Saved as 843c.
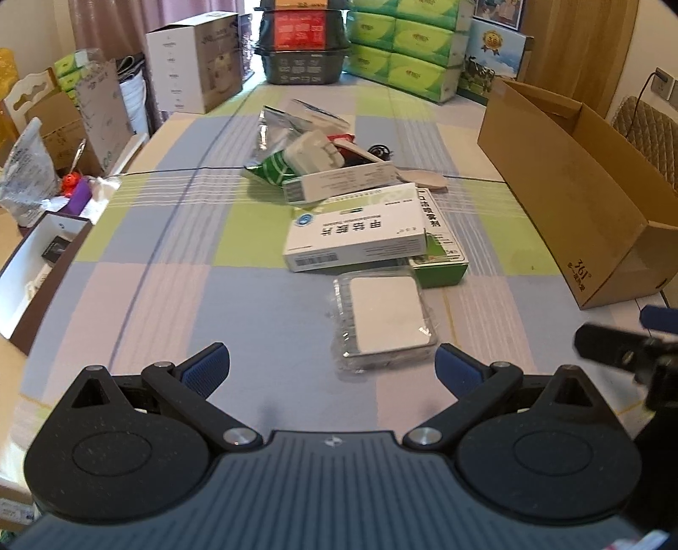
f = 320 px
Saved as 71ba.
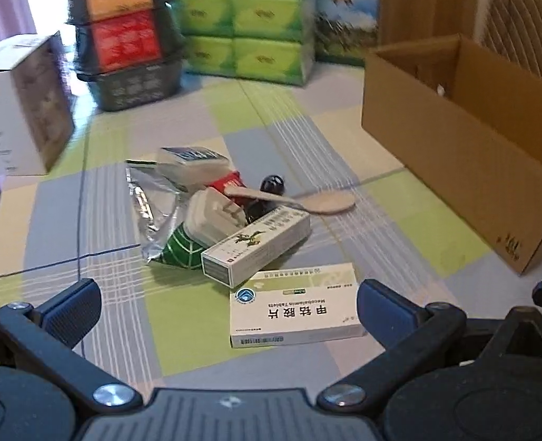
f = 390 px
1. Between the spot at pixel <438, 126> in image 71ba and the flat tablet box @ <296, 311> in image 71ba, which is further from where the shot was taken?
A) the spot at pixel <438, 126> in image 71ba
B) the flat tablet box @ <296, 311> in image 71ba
A
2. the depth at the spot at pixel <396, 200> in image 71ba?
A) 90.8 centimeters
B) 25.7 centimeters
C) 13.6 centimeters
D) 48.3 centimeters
D
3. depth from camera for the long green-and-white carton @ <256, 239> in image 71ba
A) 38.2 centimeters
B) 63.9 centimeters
A
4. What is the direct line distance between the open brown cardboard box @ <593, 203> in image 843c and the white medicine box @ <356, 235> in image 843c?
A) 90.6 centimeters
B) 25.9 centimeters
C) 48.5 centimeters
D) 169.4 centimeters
B
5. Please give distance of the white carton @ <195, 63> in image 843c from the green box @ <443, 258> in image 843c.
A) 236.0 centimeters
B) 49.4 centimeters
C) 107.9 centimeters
B
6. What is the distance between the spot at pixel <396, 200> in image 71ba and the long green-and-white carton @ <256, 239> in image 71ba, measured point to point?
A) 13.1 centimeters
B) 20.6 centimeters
B
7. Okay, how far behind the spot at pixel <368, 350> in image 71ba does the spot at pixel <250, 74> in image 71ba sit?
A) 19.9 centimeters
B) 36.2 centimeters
B
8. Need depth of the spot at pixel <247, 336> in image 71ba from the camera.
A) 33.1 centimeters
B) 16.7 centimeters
A
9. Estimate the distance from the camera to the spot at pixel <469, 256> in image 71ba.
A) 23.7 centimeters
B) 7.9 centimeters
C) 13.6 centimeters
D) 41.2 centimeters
D
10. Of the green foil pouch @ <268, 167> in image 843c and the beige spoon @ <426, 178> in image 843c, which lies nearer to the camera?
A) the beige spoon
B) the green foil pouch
B
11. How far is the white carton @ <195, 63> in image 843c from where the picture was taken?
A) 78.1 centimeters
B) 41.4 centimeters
B
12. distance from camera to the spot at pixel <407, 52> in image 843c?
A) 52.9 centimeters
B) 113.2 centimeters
A
